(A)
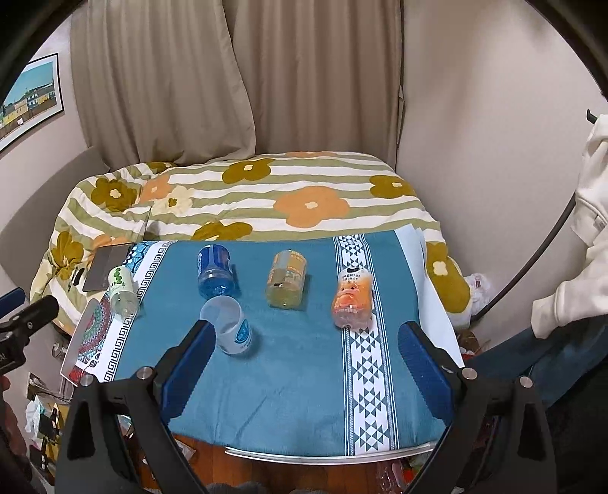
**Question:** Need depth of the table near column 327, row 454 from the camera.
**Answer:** 0.208 metres

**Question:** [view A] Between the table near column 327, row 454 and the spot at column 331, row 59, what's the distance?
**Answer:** 1.495 metres

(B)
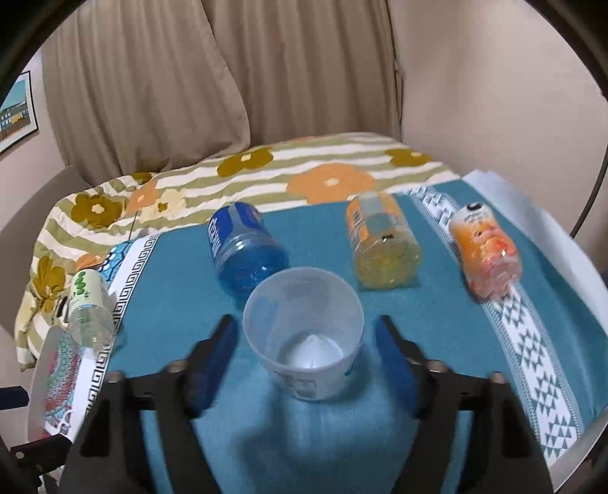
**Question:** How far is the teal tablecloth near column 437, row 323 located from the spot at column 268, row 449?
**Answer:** 0.161 metres

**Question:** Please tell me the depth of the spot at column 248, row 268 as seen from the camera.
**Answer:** 0.183 metres

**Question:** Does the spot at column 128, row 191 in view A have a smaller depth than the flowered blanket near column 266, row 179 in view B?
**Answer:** No

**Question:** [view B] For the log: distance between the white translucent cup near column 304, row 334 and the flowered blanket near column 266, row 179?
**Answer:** 0.678 metres

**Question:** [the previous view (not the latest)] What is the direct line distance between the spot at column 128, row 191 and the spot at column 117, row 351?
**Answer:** 1.093 metres

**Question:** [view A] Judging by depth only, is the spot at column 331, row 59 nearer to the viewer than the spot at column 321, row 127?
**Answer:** Yes

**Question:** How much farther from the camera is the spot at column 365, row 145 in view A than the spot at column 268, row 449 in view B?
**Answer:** 1.216 metres

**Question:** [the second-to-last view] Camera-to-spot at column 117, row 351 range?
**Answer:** 0.290 metres

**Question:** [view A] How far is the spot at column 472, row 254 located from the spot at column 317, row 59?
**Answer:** 1.212 metres

